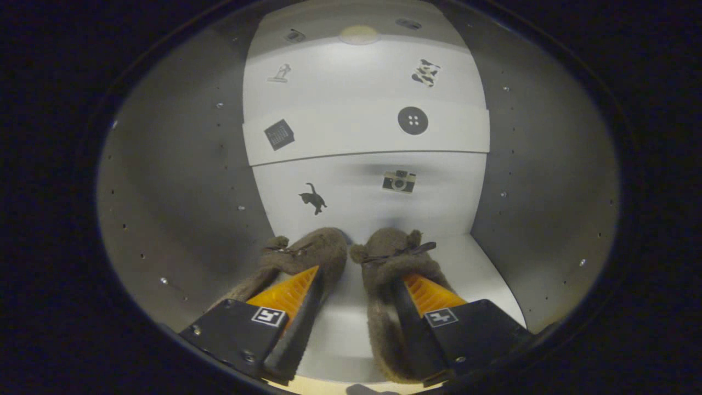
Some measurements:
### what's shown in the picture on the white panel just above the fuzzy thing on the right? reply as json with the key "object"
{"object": "camera"}

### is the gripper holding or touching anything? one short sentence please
yes, its fingers are touching a pair of fuzzy brown slipper-like things.

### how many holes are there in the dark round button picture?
four holes

### What's the camera's distance to the point at (356,191)? A rough figure will do.
~23 cm

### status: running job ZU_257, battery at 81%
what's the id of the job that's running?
ZU_257

